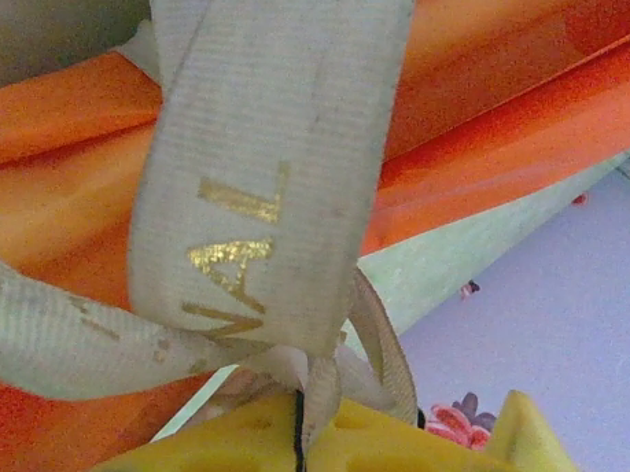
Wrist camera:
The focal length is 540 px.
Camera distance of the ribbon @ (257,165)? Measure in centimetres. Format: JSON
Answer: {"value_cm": 6.5}
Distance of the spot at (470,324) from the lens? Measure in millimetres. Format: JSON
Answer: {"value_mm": 613}
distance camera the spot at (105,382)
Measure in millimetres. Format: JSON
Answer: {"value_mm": 66}
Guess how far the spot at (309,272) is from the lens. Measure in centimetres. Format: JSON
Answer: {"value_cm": 6.7}
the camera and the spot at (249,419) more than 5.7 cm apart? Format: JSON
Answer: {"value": true}
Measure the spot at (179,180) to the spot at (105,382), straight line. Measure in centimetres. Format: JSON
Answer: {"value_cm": 2.6}
